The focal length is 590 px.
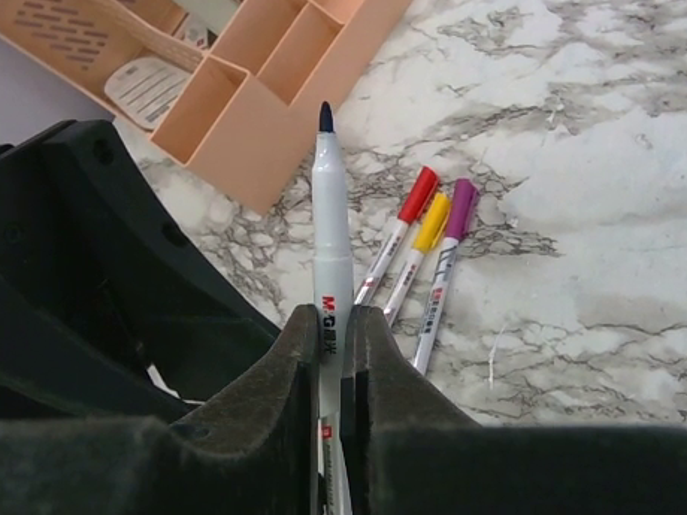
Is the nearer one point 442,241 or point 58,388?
point 58,388

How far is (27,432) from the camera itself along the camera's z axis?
0.035 meters

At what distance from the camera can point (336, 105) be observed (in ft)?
1.582

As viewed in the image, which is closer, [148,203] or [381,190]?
[148,203]

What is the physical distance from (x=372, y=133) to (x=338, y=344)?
35.7 centimetres

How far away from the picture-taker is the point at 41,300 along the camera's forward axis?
172 millimetres

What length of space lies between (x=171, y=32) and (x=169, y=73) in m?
0.064

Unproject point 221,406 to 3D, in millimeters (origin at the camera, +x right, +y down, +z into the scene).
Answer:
(-17, 21, 85)

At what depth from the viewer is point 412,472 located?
1.29 inches

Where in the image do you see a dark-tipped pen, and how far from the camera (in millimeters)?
(327, 203), 141 millimeters

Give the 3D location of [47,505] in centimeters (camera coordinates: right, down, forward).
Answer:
(-1.6, 1.3, 3.2)

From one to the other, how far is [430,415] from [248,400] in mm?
26

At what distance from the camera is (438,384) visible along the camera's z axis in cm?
35.2

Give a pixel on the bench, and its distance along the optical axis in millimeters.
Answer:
[662, 182], 321 millimeters

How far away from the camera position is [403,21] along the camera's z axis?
18.94 inches

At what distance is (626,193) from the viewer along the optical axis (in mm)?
330

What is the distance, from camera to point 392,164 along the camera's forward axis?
1.419 ft

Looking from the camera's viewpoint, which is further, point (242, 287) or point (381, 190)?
point (242, 287)

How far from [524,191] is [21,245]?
0.944ft
